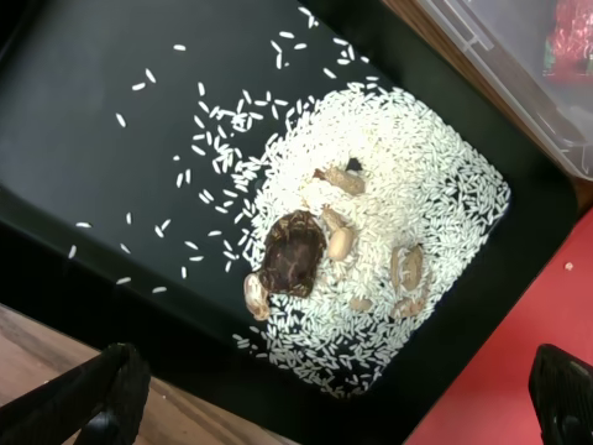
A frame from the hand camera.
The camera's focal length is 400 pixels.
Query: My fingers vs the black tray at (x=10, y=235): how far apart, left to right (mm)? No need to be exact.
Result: 152 millimeters left.
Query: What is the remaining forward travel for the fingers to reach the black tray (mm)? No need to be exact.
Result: 92 millimeters.
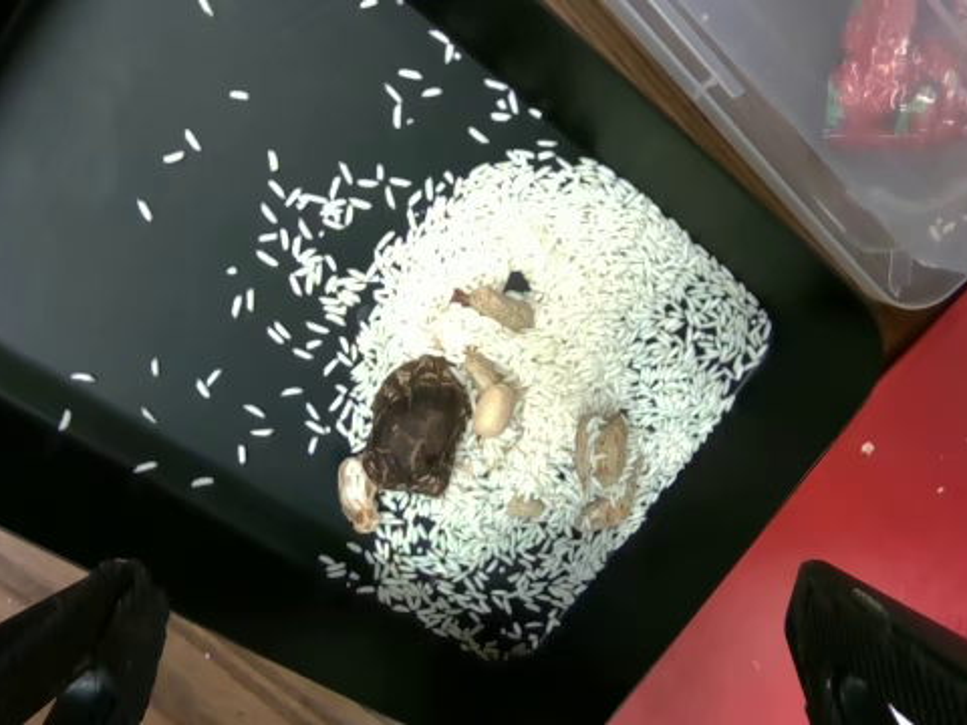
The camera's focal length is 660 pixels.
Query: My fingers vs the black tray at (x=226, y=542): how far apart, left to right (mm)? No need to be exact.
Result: 80 millimeters left.
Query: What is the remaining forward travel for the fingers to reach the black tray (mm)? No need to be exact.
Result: 93 millimeters.
